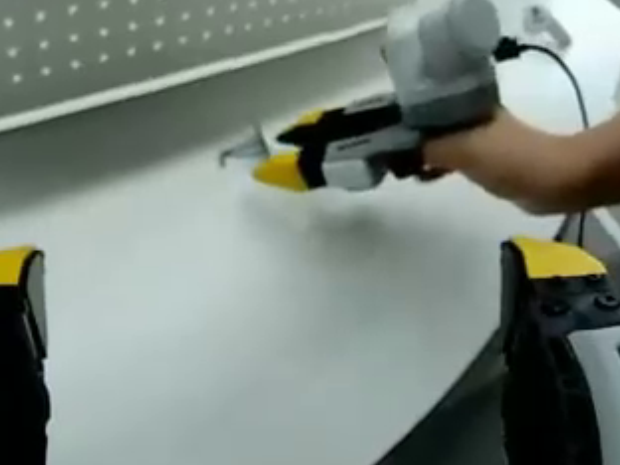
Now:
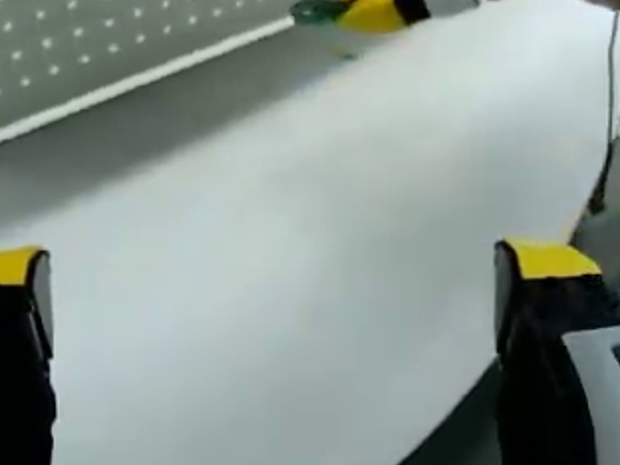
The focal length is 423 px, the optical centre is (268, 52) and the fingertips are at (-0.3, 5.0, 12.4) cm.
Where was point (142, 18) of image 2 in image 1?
[107, 38]
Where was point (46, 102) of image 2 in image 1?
[6, 109]
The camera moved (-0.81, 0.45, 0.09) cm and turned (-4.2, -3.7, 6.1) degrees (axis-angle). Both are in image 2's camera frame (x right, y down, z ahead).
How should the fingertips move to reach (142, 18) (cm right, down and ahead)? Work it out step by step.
In image 1: (107, 38)
Lens distortion: small
Without the rotation = (107, 38) rotated by (4.2, 3.7, -6.1) degrees = (135, 23)
Disparity in x = 135 - 142 = -7 px, too small to triangulate
Depth ≈ 33.7 cm
Right of the camera ≈ -10.4 cm
Down from the camera ≈ -2.8 cm
From the fingertips = (right, down, depth) - fingertips = (-10.4, -2.8, 33.7) - (-0.3, 5.0, 12.4) = (-10.1, -7.8, 21.3) cm
Between the fingers? no
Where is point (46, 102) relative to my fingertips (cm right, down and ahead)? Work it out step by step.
In image 1: (6, 109)
Lens distortion: too large to triangulate
Depth ≈ 31.5 cm
Right of the camera ≈ -18.4 cm
Down from the camera ≈ 4.1 cm
From the fingertips = (right, down, depth) - fingertips = (-18.4, 4.1, 31.5) - (-0.3, 5.0, 12.4) = (-18.1, -0.9, 19.1) cm
Between the fingers? no
